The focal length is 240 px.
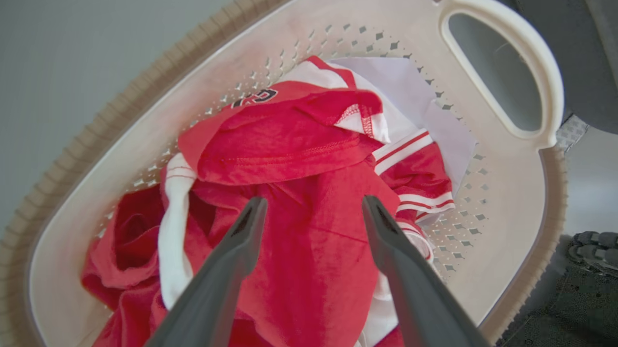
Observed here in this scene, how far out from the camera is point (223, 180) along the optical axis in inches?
5.33

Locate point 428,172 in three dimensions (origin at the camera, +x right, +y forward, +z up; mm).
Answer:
(110, 214, 11)

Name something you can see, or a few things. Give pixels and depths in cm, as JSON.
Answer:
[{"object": "oval white perforated plastic basket", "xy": [505, 202], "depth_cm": 17.6}]

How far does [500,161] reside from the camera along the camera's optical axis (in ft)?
0.57

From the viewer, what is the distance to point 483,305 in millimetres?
150

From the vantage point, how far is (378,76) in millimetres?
205

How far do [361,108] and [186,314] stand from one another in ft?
0.46

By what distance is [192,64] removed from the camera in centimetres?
12.0

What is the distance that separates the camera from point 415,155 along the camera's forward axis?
21.5 centimetres

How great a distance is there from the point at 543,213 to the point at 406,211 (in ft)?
0.30

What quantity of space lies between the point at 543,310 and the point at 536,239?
0.27 metres

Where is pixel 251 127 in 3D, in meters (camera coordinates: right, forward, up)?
(-0.035, 0.143, 0.034)

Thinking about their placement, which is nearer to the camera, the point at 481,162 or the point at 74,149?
the point at 74,149

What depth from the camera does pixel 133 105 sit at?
110 mm

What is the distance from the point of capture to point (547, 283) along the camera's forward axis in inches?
12.75

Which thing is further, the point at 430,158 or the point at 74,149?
the point at 430,158

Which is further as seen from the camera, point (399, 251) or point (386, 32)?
point (386, 32)

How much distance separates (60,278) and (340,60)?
24.3 cm
